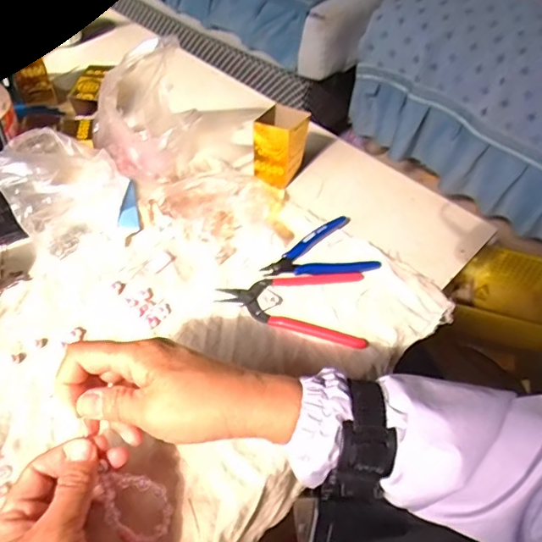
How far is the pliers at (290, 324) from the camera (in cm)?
50.1
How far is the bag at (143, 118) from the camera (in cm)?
57.4
